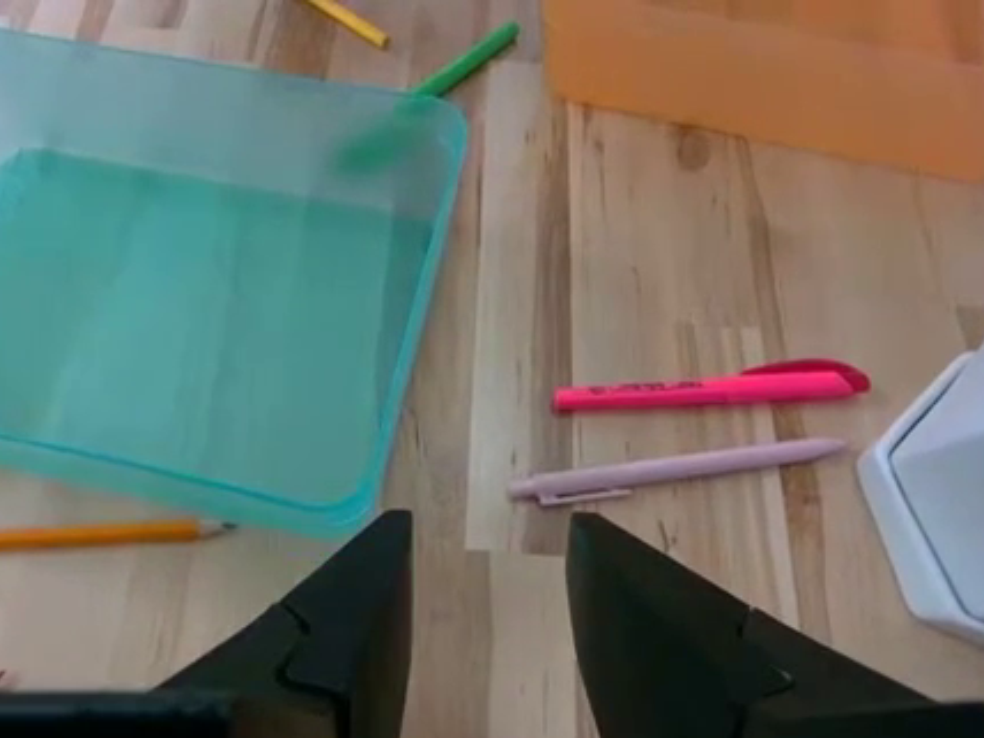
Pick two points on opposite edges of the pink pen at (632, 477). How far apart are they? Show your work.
Real span: about 14.2 cm
Opposite edges: (511, 494), (842, 450)
Span in pixels = sqrt((842 - 511)^2 + (494 - 450)^2) = 334 px
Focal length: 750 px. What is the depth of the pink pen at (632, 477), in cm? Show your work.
Depth = focal length * real span / span in pixels = 750 * 14.2 / 334 = 31.9 cm
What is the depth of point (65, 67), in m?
0.346
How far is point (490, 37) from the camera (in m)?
0.411
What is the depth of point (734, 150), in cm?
38.8
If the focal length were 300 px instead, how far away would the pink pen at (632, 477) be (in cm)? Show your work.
Depth = focal length * real span / span in pixels = 300 * 14.2 / 334 = 12.8 cm
